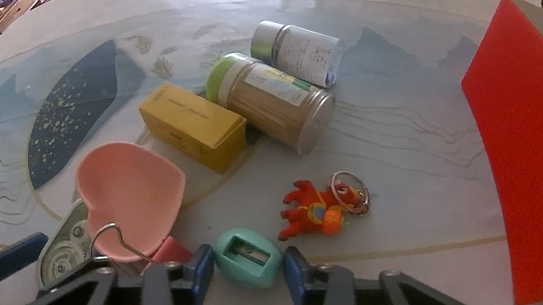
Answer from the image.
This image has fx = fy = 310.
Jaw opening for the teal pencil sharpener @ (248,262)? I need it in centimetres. 3.2
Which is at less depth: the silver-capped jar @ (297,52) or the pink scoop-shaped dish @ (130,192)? pink scoop-shaped dish
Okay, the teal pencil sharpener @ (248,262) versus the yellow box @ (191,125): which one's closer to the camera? teal pencil sharpener
